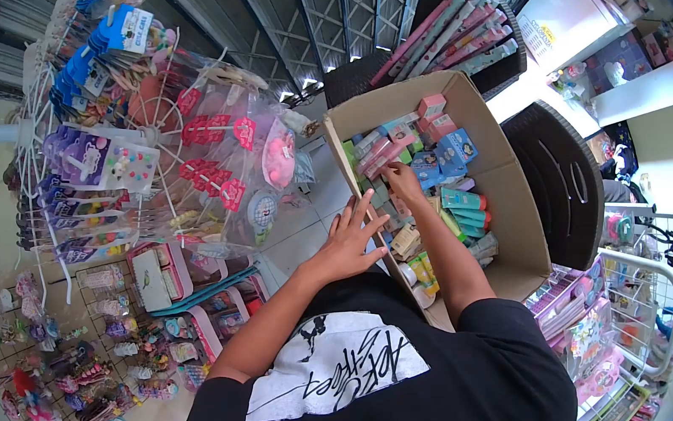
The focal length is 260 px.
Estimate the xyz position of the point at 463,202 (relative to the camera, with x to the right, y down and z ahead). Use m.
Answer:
(0.352, -0.022, 0.662)

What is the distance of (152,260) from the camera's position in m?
0.723

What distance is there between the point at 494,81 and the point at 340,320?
67.5 cm

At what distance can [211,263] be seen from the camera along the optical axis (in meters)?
1.049

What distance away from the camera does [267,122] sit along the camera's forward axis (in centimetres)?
43.4

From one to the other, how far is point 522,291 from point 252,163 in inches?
25.44

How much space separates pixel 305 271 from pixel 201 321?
2.066 feet

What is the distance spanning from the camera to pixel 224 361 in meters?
0.327

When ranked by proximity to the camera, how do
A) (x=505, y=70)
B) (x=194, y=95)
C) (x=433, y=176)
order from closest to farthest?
1. (x=194, y=95)
2. (x=505, y=70)
3. (x=433, y=176)

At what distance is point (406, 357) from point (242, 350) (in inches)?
9.94

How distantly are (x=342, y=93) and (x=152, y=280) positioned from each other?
958 millimetres

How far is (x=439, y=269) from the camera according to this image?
0.441 meters

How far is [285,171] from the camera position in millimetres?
446

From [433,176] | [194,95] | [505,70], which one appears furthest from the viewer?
[433,176]

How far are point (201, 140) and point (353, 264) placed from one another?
0.320 metres

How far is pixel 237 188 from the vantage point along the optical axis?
1.231 feet

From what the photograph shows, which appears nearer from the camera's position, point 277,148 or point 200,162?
point 200,162

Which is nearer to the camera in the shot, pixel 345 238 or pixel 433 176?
pixel 345 238

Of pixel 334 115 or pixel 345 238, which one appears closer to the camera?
pixel 345 238

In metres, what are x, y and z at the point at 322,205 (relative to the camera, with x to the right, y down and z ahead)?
(-0.073, -0.028, 1.390)

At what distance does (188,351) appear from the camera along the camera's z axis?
0.746 m

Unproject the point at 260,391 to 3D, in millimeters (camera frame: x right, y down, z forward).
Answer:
(-82, 198, 227)

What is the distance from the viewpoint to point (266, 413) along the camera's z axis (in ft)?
0.626
